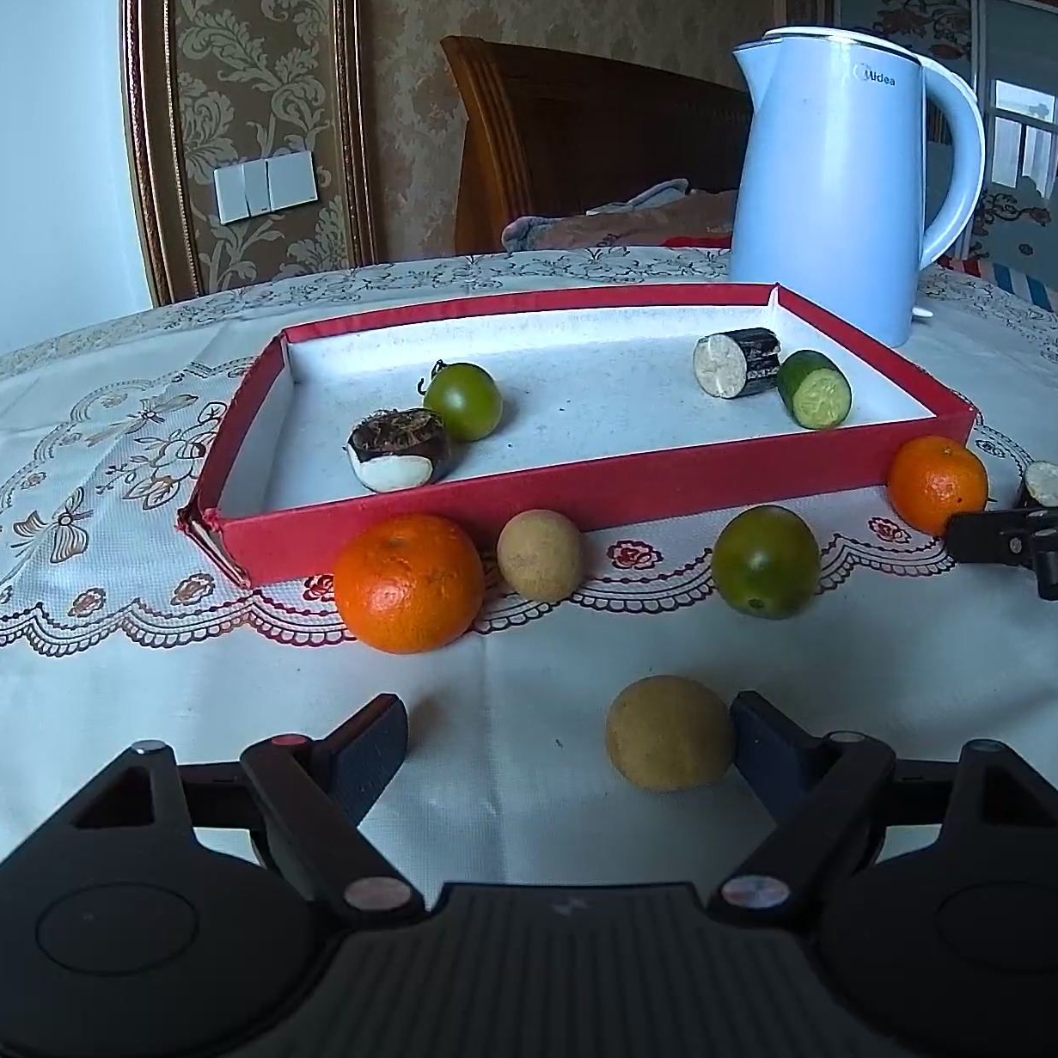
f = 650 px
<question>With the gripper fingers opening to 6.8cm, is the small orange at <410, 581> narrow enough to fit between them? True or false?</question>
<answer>True</answer>
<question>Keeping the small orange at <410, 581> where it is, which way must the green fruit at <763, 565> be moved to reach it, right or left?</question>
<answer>Left</answer>
